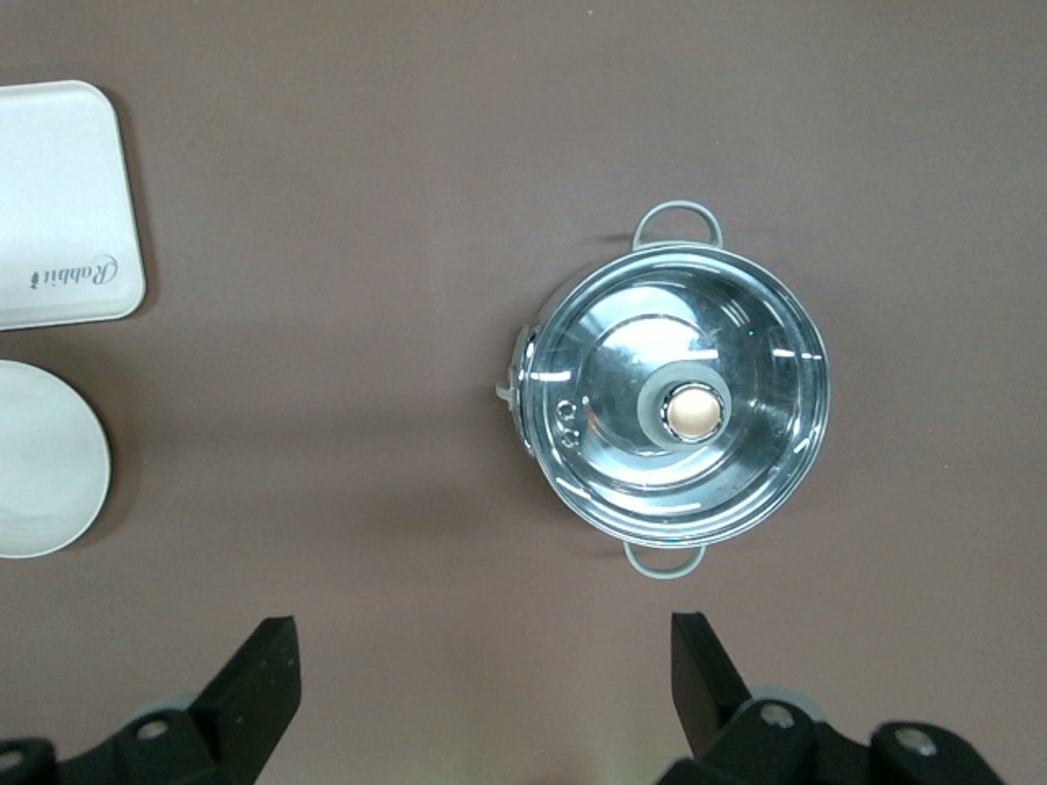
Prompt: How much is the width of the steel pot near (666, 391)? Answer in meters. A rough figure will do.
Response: 0.24 m

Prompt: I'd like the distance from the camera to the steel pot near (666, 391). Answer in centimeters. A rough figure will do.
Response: 45 cm

